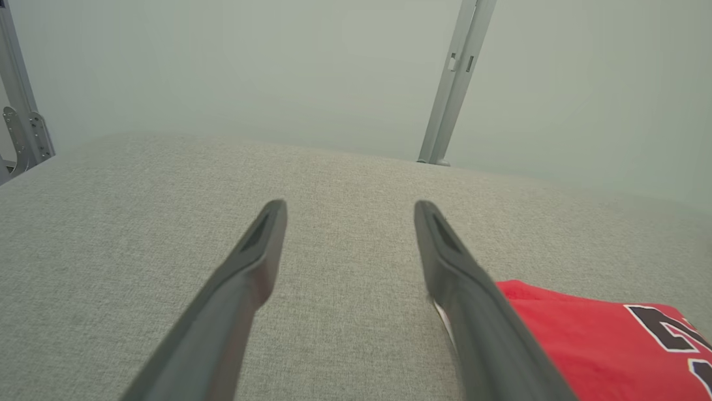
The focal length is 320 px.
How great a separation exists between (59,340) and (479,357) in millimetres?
245

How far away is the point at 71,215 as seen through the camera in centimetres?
27.1

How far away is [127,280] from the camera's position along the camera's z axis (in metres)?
0.223

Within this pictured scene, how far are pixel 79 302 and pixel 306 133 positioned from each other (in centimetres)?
63.6

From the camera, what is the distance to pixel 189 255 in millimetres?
251

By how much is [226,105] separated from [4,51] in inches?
20.04

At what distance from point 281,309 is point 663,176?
3.797 ft

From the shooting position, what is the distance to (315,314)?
0.228 meters

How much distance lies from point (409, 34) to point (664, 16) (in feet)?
1.874

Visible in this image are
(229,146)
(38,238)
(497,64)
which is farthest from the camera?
(497,64)

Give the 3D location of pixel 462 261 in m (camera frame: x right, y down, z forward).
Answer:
(0.027, 0.015, 0.081)

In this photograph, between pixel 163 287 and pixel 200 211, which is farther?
pixel 200 211

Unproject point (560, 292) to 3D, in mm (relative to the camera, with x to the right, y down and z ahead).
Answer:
(180, 81, 285)

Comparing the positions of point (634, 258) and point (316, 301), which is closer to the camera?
point (316, 301)

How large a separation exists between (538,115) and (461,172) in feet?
1.518

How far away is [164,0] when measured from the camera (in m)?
0.618

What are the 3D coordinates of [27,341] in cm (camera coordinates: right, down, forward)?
(-20.2, 8.7, 17.7)

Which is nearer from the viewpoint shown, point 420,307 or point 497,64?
point 420,307

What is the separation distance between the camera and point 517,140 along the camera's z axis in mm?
832

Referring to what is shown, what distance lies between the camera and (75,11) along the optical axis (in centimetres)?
61.2

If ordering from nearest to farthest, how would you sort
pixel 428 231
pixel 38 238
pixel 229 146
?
pixel 428 231 < pixel 38 238 < pixel 229 146

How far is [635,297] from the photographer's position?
29.8 centimetres

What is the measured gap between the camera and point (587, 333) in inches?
8.57
